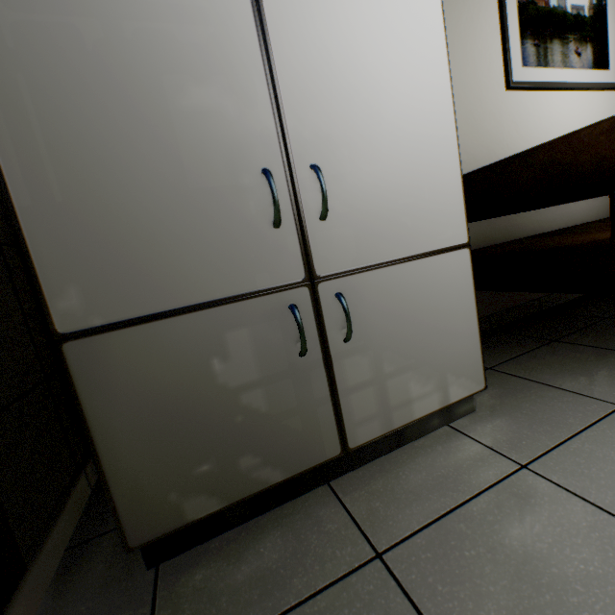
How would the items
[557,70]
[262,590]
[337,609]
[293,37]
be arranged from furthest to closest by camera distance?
[557,70] → [293,37] → [262,590] → [337,609]

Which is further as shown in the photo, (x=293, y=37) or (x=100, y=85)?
(x=293, y=37)

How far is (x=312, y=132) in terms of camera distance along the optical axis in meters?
0.82

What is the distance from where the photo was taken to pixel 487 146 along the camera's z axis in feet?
6.36

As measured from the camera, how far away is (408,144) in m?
0.94

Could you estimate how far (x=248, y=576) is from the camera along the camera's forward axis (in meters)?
0.73

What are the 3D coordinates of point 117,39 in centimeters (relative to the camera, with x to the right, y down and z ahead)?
(-40, -57, 65)

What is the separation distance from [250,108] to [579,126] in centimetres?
273

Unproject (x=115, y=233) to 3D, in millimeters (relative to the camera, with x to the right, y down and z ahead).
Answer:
(-422, -162, 677)

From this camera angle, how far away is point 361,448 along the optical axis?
3.32 feet

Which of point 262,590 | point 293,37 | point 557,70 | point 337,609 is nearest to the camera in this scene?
point 337,609

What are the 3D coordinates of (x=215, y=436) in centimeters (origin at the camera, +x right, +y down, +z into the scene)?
(-24, 33, 79)

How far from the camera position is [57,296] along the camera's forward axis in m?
0.65

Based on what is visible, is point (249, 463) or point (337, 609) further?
point (249, 463)

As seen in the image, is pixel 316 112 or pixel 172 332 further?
pixel 316 112

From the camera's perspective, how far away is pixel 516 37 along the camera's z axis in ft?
6.39

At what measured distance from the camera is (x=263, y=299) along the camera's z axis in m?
0.81

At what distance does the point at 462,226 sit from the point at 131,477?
120 cm

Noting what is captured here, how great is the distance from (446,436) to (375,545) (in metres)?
0.48

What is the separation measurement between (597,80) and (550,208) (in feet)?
3.44

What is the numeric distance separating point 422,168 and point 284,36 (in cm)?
52

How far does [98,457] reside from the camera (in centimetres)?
70

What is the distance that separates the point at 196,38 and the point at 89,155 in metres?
0.36
